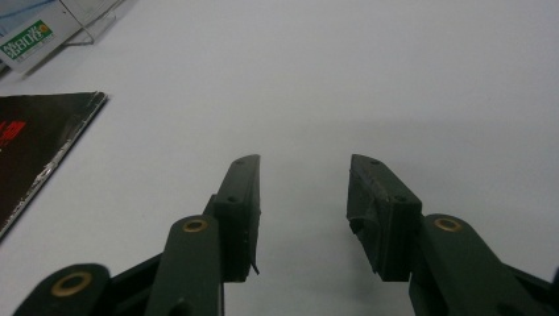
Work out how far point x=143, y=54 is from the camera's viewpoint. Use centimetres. Approximately 25.3 cm.
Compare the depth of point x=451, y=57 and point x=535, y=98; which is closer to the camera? Point x=535, y=98.
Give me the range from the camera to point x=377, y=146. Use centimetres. Approximately 13.8 cm.
